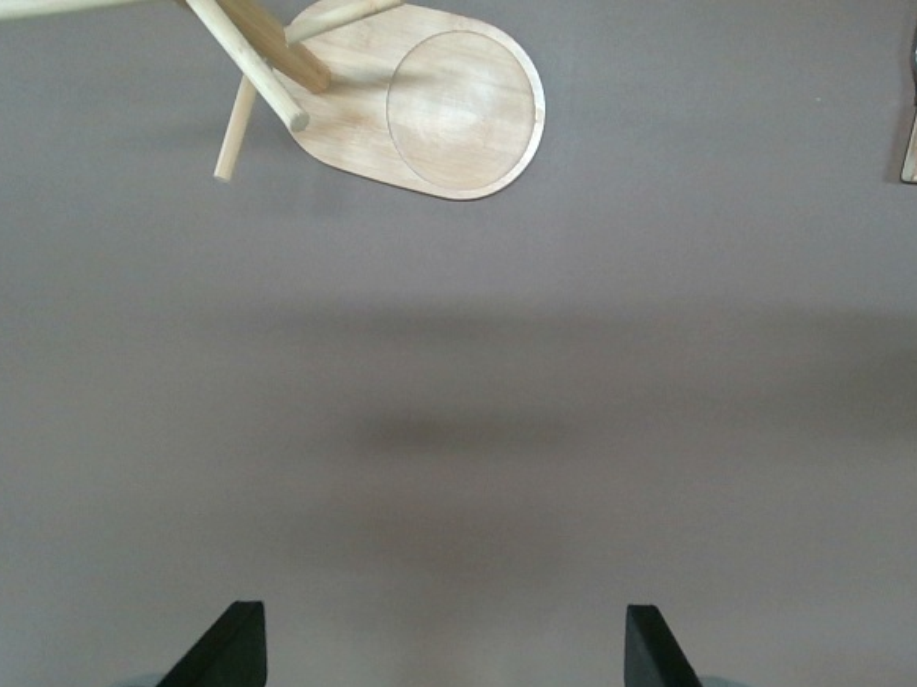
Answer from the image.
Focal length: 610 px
[request] For the next grasp on the wooden board at column 430, row 109, shift left or shift right?
[reply] Left
[request] How much farther forward along the gripper's axis is the wooden board at column 430, row 109 than the fingertips (centimetres)?
[reply] 34.8 centimeters
[request] For the tool to point directly at the wooden board at column 430, row 109, does it move up or down in the camera picture?
[reply] Up
